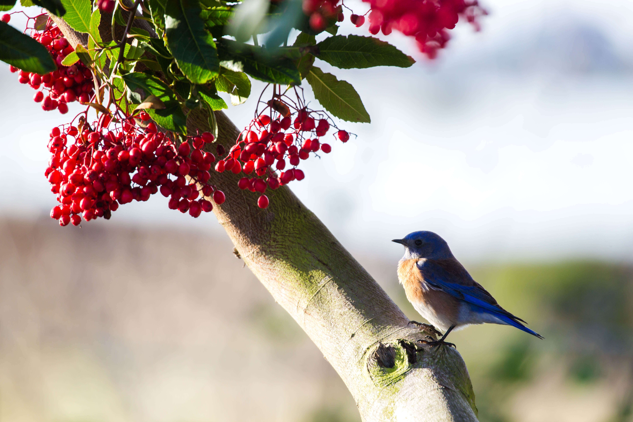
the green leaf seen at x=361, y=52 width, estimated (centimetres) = 2.4
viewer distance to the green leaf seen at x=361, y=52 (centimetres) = 42.9
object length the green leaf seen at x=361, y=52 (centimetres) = 7.3
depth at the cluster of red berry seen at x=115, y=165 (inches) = 17.4
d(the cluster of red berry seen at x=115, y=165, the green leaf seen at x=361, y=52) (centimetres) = 20.6
